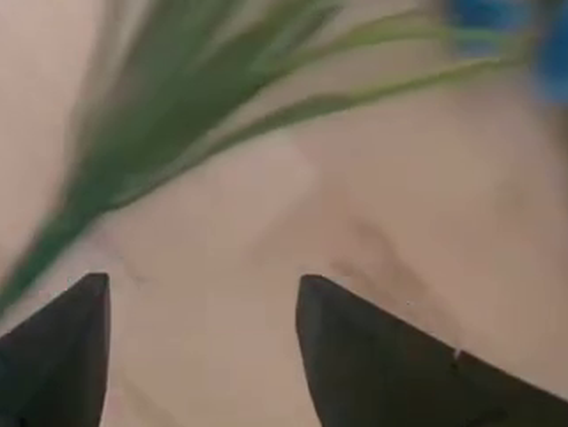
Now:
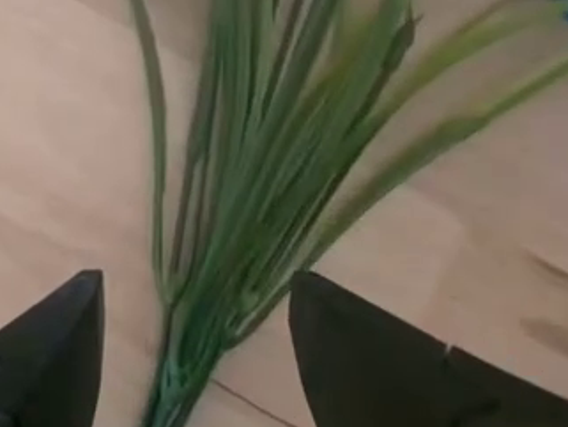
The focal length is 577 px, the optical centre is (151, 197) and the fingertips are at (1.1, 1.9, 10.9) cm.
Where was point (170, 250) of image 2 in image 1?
[88, 121]
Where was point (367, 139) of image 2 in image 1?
[266, 86]
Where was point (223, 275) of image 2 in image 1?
[119, 154]
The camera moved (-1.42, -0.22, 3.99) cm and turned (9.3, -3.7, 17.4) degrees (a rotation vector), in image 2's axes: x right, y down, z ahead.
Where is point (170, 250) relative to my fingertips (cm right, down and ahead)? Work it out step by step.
Match in image 1: (88, 121)
Lens distortion: small
With the camera's turn undone = (88, 121) rotated by (-9.3, 3.7, -17.4) degrees = (120, 230)
Disparity in x = 120 - 170 = -50 px
Pixels from centre = 120 - 151 = -31 px
Depth = (focal length · move right - pixels from centre · move ahead) / disparity = (577 · (-1.42) - (-31) · 3.99) / (-50) = (-819.34 - (-123.69)) / (-50) = -695.65 / (-50) = 13.9 cm
Right of the camera = (x - centre x) · depth / focal length = (170 - 151) · 13.9 / 577 = 0.5 cm
Down from the camera = (y - centre y) · depth / focal length = (250 - 197) · 13.9 / 577 = 1.3 cm
Offset = (right, down, depth) - fingertips = (0.5, 1.3, 13.9) - (1.1, 1.9, 10.9) = (-0.6, -0.6, 3.0) cm
Between the fingers? no
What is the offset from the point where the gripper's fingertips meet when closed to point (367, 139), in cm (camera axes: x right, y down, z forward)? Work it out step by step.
Match in image 1: (266, 86)
Lens distortion: small
With the camera's turn undone = (266, 86) rotated by (-9.3, 3.7, -17.4) degrees = (277, 144)
Disparity in x = 277 - 367 = -90 px
Pixels from centre = 277 - 151 = 126 px
Depth = (focal length · move right - pixels from centre · move ahead) / disparity = (577 · (-1.42) - 126 · 3.99) / (-90) = (-819.34 - 502.74) / (-90) = -1322.08 / (-90) = 14.7 cm
Right of the camera = (x - centre x) · depth / focal length = (367 - 151) · 14.7 / 577 = 5.5 cm
Down from the camera = (y - centre y) · depth / focal length = (139 - 197) · 14.7 / 577 = -1.5 cm
Offset = (right, down, depth) - fingertips = (5.5, -1.5, 14.7) - (1.1, 1.9, 10.9) = (4.4, -3.4, 3.8) cm
Between the fingers? no
